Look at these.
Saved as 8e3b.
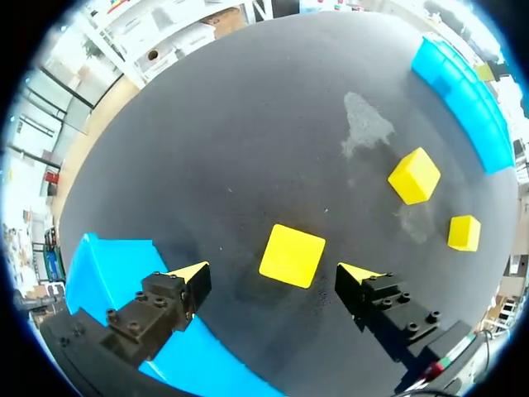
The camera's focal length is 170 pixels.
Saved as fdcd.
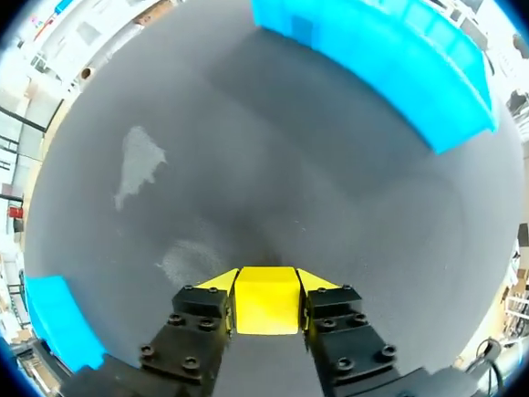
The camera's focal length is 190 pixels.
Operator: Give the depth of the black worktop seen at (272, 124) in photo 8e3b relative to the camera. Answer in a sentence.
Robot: The black worktop seen at (272, 124) in photo 8e3b has a depth from the camera of 13.6 cm.
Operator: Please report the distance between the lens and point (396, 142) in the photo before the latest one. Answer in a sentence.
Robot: From the look of it, point (396, 142) in the photo before the latest one is 12.6 cm from the camera.
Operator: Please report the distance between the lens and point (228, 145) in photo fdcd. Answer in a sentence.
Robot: The camera depth at point (228, 145) in photo fdcd is 13.1 cm.
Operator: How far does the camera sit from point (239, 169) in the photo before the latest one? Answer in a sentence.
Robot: Point (239, 169) in the photo before the latest one sits 13.2 cm from the camera.
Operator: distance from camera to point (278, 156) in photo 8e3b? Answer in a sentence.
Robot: In camera coordinates, point (278, 156) in photo 8e3b has a depth of 13.1 cm.
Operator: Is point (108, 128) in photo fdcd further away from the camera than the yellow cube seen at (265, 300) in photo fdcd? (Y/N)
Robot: Y.
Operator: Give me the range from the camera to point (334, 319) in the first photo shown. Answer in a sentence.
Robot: Along the camera's viewing axis, point (334, 319) in the first photo shown is 10.9 cm out.
